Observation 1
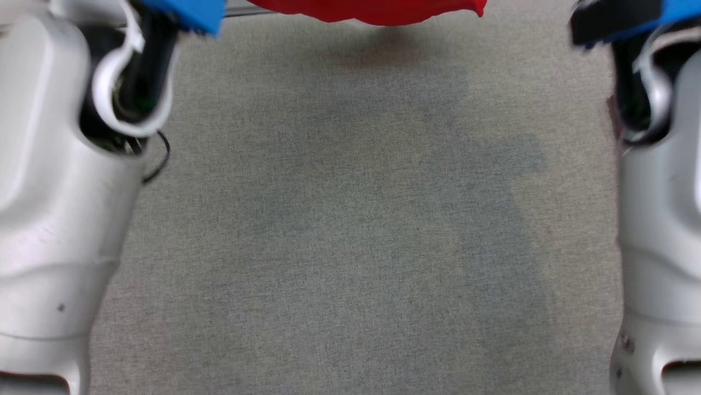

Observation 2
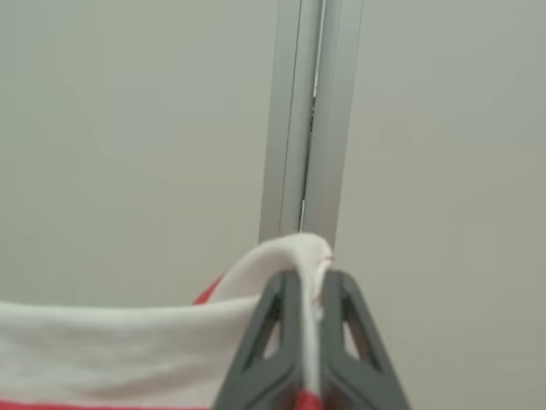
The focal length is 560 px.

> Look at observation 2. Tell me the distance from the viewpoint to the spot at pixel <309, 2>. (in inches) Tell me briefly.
Depth: 19.2 inches.
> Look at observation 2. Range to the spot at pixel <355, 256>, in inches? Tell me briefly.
Looks like 19.3 inches.
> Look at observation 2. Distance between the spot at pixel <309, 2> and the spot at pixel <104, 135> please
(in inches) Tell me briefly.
Estimated: 8.7 inches.
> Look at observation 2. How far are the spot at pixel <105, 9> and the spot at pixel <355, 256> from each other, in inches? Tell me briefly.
Somewhere around 12.5 inches.
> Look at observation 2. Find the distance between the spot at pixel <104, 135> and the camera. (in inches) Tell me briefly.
Its depth is about 21.0 inches.
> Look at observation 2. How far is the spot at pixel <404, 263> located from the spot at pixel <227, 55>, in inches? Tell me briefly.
The distance is about 9.5 inches.
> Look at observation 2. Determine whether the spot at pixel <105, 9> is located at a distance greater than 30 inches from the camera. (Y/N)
N
